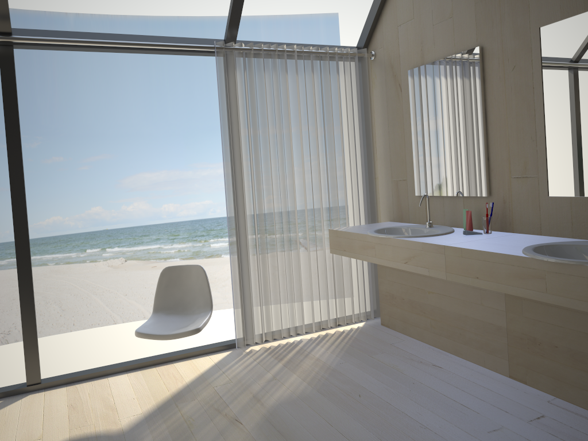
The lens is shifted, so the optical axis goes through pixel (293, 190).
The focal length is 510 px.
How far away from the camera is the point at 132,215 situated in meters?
13.1

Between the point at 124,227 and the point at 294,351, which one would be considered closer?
the point at 294,351

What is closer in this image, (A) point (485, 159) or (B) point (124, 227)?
(A) point (485, 159)

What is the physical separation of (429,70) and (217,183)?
35.2 ft

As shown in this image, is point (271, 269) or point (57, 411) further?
point (271, 269)

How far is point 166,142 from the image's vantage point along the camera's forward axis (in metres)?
13.3

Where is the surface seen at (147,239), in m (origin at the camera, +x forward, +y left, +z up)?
(13.19, 3.79, -1.29)

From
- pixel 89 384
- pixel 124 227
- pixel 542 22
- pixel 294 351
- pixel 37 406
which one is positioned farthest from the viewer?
pixel 124 227

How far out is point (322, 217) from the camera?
146 inches

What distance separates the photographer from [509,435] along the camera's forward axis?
2.19 meters

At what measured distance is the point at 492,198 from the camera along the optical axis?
295cm

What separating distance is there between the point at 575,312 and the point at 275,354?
1.82 meters

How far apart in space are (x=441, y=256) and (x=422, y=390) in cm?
72

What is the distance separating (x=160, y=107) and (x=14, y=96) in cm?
1055

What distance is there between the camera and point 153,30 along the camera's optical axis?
43.2ft

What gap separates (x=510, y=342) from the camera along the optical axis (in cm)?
274

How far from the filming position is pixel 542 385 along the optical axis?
2.57 meters

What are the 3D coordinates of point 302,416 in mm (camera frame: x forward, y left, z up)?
(2483, -43, -1107)

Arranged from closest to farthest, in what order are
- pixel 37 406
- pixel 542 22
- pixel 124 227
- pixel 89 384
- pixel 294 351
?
pixel 542 22 → pixel 37 406 → pixel 89 384 → pixel 294 351 → pixel 124 227

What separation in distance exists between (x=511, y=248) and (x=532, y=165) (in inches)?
23.4

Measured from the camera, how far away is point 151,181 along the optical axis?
13203 millimetres

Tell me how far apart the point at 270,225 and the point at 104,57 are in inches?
431

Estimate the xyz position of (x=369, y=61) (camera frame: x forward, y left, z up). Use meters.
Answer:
(3.97, -0.59, 1.00)
